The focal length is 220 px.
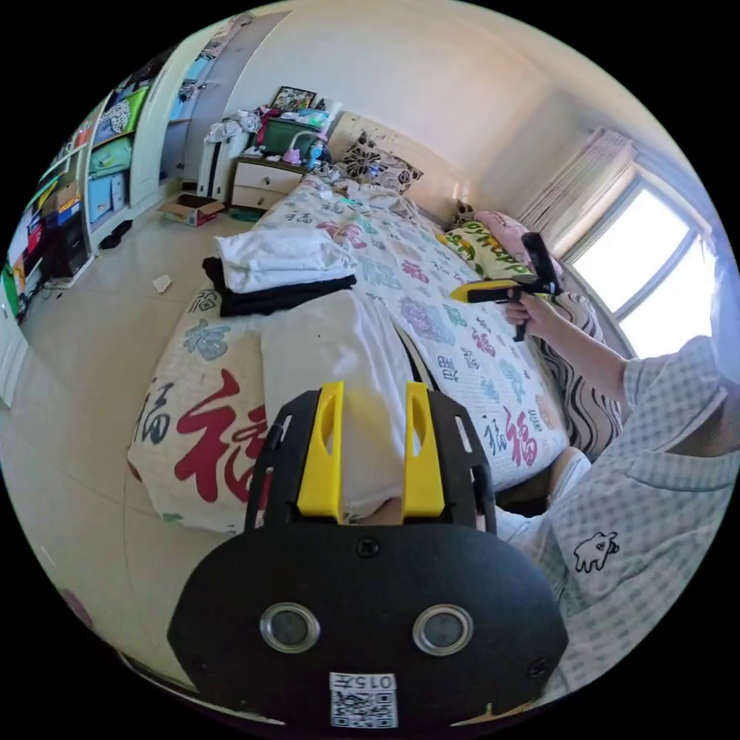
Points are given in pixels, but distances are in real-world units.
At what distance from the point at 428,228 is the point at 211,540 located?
1769mm

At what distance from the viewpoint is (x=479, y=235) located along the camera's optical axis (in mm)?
1311

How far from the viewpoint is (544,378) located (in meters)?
0.895

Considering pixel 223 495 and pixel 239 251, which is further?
pixel 239 251

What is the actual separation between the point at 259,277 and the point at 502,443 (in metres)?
0.634

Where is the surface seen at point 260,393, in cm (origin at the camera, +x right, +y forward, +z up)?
(-14.6, 25.9, -2.0)

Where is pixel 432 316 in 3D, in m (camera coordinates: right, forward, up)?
(0.176, 0.606, 0.181)

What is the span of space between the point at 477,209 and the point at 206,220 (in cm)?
233.9

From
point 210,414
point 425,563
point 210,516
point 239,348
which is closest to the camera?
point 425,563

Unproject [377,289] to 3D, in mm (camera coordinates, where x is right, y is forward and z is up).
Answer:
(12, 548, 236)

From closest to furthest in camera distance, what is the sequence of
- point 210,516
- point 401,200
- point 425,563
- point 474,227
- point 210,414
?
point 425,563
point 210,516
point 210,414
point 401,200
point 474,227

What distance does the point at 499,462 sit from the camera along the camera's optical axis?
0.438 m

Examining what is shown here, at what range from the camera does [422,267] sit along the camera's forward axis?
2.584 feet

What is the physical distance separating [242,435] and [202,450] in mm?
52

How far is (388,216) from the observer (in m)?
1.059

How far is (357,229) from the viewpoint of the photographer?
0.715 metres

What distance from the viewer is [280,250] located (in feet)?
1.075

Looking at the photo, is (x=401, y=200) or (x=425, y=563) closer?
(x=425, y=563)

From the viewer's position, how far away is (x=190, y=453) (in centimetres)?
18.0

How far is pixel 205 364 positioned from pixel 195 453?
4.85 inches

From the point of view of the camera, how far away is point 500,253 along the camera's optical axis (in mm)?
1193

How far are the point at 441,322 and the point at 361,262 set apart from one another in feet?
0.976

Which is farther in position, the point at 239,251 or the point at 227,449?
the point at 239,251
